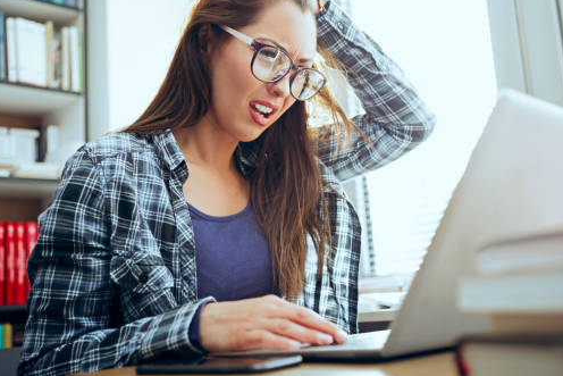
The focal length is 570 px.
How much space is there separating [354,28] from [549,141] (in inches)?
43.0

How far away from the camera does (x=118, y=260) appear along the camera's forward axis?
88cm

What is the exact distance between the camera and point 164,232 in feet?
3.34

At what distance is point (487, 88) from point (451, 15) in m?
0.29

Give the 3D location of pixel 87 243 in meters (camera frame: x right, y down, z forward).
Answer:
(-0.29, 0.08, 0.88)

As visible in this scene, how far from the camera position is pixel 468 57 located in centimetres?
176

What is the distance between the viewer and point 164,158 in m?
1.11

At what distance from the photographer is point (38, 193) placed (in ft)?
8.13

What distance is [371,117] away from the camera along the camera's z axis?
1531 mm

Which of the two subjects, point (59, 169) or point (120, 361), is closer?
point (120, 361)

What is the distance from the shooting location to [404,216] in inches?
79.0

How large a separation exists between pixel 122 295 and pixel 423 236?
4.09 ft

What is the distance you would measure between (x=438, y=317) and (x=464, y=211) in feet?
0.36

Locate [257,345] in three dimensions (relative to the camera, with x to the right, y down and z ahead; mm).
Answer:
(-26, 166, 611)

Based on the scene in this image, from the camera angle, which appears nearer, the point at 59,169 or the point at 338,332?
the point at 338,332

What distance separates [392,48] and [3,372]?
1.59 m

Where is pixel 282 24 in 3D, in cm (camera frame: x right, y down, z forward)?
(0, -34, 119)

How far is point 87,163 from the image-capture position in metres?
0.98

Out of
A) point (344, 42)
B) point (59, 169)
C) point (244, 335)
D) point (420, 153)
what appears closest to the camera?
point (244, 335)

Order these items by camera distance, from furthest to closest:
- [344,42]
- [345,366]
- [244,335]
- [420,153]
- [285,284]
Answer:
[420,153] → [344,42] → [285,284] → [244,335] → [345,366]

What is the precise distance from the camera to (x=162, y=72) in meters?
2.70

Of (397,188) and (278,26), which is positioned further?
(397,188)

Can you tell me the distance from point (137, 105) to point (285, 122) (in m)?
1.34
